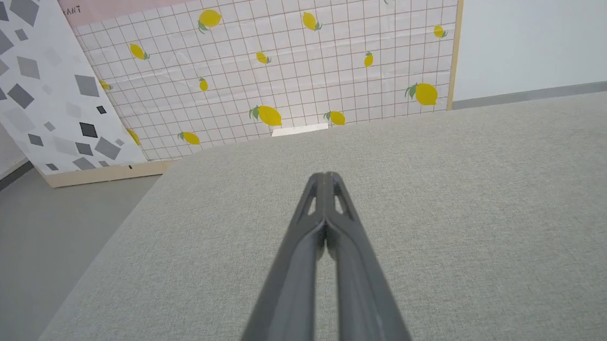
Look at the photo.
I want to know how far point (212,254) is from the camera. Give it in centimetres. 29.8cm
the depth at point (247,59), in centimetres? 89.7cm
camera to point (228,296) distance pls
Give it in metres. 0.255m
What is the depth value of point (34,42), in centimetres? 87.7cm
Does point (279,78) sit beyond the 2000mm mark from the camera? no
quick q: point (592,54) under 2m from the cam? yes
